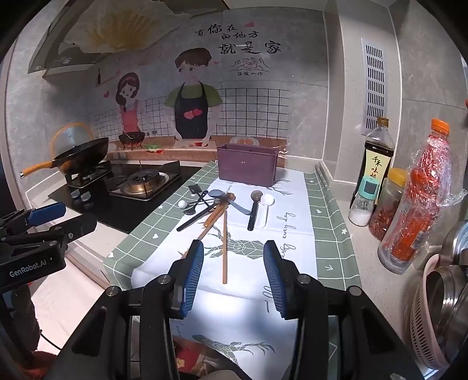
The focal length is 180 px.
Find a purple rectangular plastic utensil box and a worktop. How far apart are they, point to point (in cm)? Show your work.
Purple rectangular plastic utensil box: pixel (247, 167), depth ≈ 53.7 cm
Worktop: pixel (361, 253), depth ≈ 28.7 cm
Offset in the image plane ≈ 29.9 cm
Depth offset = 53.7 − 28.7 = 25.0 cm
Distance = √(offset in the image plane² + depth offset²) = √(29.9² + 25.0²) = 39.0 cm
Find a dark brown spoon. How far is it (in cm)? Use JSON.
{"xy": [254, 208], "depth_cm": 43.5}
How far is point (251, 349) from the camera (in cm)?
21.6
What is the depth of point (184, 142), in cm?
75.8
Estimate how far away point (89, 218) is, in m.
0.13
